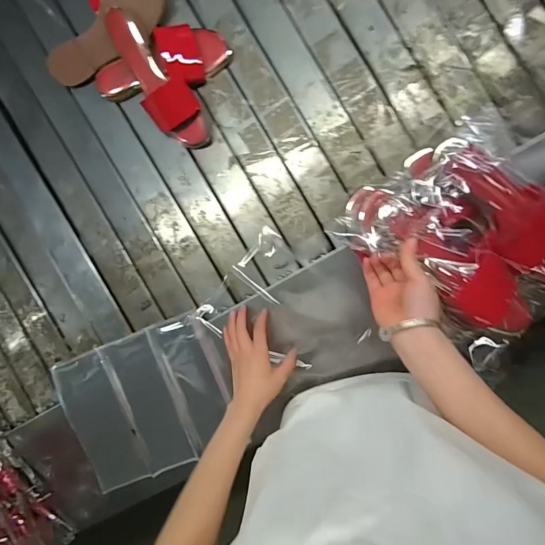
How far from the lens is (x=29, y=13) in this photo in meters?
0.582

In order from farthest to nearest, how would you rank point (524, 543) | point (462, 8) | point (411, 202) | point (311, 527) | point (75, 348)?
point (75, 348) → point (462, 8) → point (411, 202) → point (311, 527) → point (524, 543)

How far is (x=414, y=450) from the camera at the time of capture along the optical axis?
0.281m

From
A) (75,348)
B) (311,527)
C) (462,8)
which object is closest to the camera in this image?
(311,527)

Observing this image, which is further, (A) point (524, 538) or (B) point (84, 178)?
(B) point (84, 178)

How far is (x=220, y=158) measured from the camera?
0.593 m

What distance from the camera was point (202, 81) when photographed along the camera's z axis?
1.865 feet

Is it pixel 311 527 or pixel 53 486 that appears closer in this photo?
pixel 311 527

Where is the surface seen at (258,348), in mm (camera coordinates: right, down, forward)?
(-22, 117, 525)

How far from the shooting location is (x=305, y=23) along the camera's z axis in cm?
56.0

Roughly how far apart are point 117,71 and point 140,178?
0.595 feet

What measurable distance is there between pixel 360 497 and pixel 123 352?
0.477 meters

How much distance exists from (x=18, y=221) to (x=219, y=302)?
0.427m

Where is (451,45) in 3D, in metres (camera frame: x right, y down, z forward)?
(0.293, -0.372, 0.550)

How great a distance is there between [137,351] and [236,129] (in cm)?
43.5

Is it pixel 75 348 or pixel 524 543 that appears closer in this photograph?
pixel 524 543

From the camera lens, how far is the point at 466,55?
55.4cm

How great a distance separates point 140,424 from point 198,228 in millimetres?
382

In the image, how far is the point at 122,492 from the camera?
2.419ft

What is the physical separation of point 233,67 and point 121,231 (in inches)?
13.94

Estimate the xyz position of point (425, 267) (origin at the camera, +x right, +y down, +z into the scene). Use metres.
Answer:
(0.186, -0.007, 0.415)

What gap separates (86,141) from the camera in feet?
2.000

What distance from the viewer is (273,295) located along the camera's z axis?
59.1cm
